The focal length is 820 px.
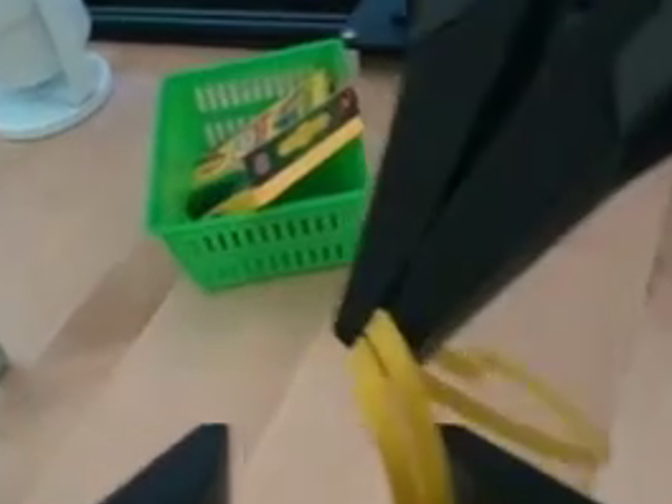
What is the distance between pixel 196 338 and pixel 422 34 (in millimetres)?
336

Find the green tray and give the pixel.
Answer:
(249, 236)

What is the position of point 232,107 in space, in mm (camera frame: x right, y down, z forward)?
(-67, -91, 524)

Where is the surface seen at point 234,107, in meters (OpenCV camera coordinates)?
(-0.065, -0.091, 0.524)

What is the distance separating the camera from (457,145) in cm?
10.1

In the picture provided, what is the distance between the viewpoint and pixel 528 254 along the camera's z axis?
4.06 inches

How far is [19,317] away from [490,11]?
409 millimetres

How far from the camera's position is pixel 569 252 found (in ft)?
1.409

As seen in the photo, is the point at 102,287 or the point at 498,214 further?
the point at 102,287

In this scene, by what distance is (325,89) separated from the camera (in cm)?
46.7

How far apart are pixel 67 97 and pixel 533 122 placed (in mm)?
557

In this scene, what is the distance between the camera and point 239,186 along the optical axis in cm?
42.4

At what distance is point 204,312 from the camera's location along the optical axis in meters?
0.435

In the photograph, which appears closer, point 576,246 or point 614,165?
point 614,165

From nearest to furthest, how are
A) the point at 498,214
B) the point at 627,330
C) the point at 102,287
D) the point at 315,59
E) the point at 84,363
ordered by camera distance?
the point at 498,214 → the point at 627,330 → the point at 84,363 → the point at 102,287 → the point at 315,59

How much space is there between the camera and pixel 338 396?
0.382 meters

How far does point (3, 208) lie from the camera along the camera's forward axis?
53.3 centimetres

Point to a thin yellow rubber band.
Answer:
(409,477)

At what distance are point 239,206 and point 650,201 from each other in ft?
0.705
